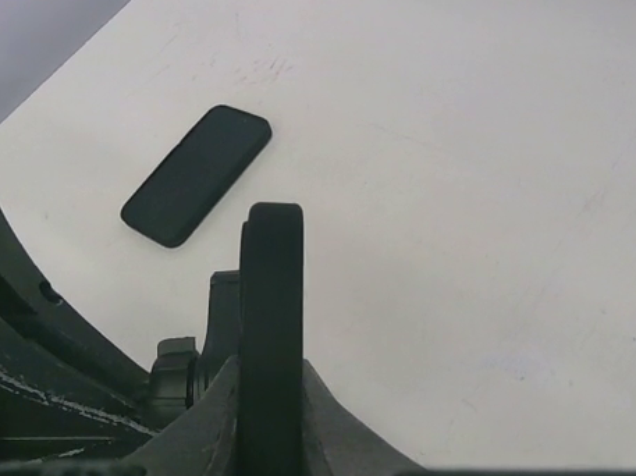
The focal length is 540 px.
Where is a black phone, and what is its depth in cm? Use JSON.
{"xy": [171, 202], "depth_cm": 48.0}
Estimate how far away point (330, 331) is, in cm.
39.0
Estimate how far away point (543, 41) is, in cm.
47.1
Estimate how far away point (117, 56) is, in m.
0.630
